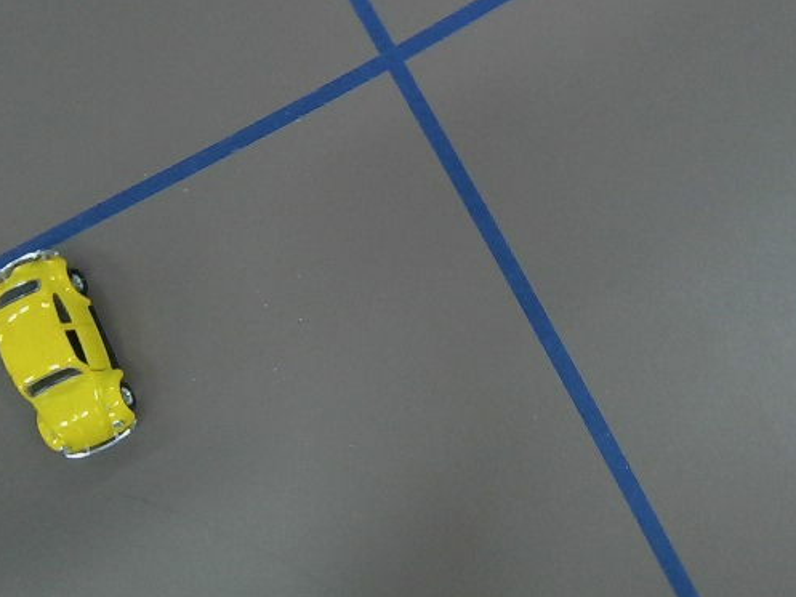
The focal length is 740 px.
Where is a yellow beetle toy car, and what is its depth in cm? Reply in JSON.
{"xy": [50, 338], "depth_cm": 38.1}
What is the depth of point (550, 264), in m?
0.402
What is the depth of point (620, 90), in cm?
40.8
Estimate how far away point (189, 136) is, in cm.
42.3
